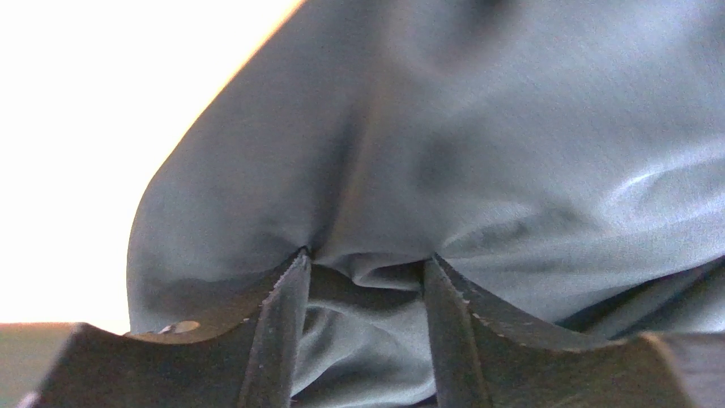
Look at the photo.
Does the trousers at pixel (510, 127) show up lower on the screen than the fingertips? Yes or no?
no
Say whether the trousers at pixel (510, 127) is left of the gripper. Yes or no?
no
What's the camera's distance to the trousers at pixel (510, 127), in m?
approximately 0.112 metres
